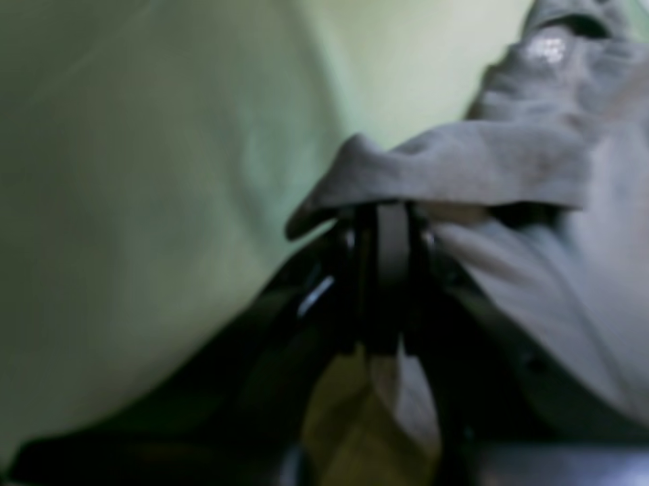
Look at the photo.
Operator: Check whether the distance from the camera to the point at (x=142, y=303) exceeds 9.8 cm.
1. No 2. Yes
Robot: 2
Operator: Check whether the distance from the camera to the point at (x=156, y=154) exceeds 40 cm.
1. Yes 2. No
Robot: 2
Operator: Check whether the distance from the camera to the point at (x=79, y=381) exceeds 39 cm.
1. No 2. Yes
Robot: 1
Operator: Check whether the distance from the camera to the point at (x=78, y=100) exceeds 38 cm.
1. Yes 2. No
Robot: 2
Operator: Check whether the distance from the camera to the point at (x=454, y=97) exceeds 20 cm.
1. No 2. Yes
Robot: 2
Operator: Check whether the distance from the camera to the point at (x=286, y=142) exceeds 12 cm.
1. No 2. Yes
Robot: 2
